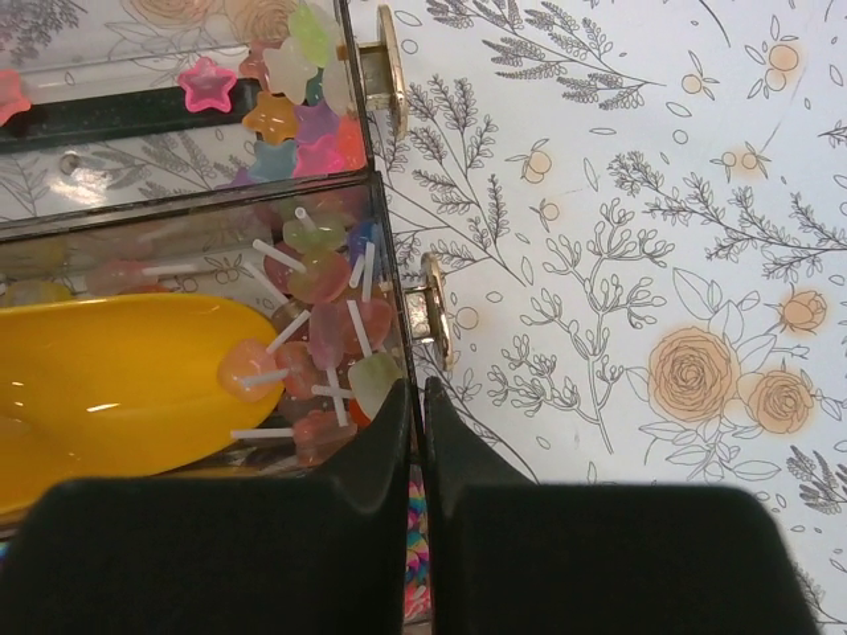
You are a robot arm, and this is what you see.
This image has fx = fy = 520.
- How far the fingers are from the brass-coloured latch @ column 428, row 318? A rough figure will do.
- 2 cm
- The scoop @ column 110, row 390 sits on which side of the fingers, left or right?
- left
